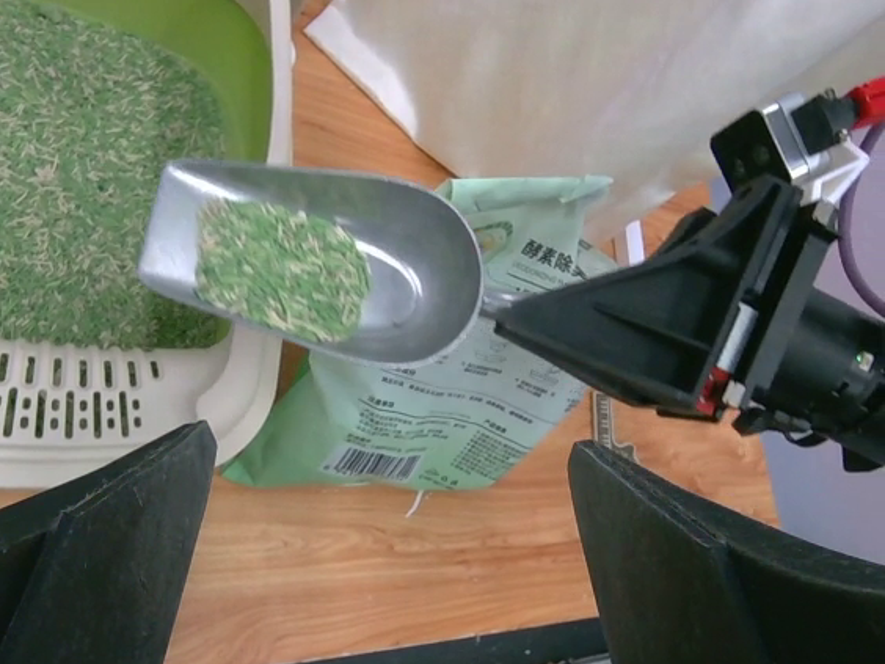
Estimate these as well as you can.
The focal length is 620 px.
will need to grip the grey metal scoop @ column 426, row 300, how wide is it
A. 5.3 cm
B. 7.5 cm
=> B.
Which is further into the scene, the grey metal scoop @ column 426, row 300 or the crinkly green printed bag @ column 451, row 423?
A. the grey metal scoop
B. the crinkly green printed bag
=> B.
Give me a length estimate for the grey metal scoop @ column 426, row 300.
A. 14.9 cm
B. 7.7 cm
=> A.
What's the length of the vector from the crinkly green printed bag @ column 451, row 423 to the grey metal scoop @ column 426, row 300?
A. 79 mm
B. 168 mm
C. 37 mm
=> B.
